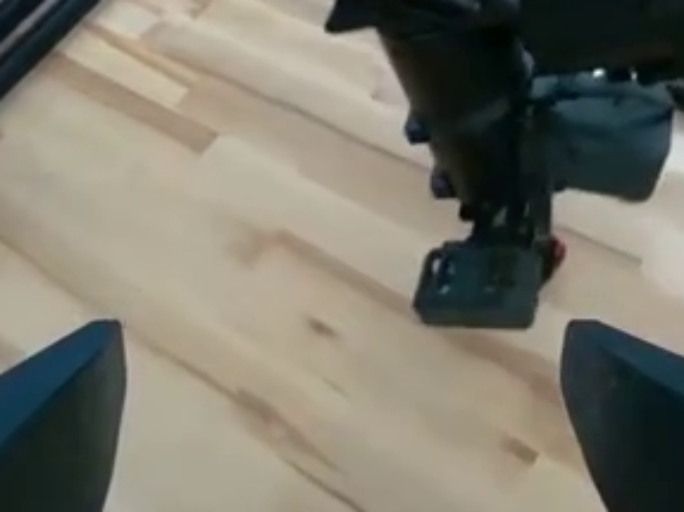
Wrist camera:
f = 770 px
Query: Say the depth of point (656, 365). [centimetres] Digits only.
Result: 9.2
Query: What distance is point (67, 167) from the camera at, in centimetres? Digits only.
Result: 61.6
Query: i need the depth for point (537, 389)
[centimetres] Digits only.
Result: 48.4
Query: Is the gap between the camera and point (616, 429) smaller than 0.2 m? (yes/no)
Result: Yes.
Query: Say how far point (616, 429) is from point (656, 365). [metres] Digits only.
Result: 0.010
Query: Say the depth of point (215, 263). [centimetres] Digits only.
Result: 55.6
